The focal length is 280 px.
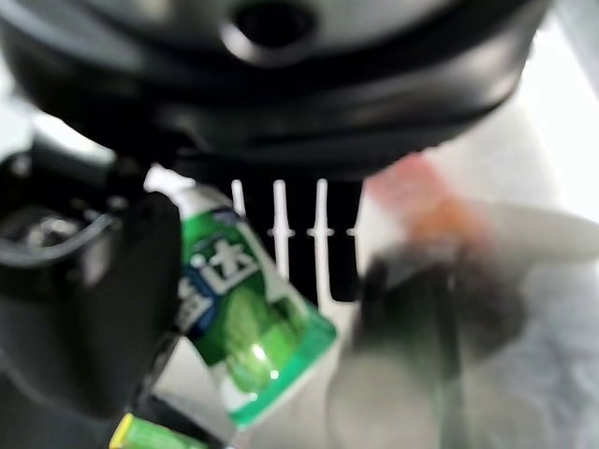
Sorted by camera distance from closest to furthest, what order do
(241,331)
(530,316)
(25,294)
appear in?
(25,294), (241,331), (530,316)

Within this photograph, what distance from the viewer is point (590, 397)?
0.287ft

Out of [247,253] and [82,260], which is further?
[247,253]

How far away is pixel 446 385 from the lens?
10.5 cm

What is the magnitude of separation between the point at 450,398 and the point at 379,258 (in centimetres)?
7.1

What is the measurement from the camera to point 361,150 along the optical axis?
6.3 cm

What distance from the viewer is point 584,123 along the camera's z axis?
0.394ft

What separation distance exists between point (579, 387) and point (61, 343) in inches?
5.60

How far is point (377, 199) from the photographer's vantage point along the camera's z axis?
6.78 inches

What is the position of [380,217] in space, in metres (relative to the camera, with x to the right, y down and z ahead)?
(0.048, -0.010, 0.166)

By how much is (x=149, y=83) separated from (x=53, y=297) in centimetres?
3.8

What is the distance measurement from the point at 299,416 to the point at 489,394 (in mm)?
74

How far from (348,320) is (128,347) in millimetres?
105

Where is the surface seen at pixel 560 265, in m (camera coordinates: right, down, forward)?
(0.106, 0.013, 0.114)

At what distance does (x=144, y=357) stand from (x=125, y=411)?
1.6 centimetres

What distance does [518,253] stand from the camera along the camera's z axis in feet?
0.412

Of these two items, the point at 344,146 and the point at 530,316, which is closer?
the point at 344,146

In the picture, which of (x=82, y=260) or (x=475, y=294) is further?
(x=475, y=294)

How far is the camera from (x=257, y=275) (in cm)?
8.2

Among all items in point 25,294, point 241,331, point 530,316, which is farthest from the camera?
point 530,316

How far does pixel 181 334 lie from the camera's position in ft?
0.245

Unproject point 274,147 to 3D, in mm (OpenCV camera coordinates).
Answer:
(-5, -19, 61)

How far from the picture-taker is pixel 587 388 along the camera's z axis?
89mm
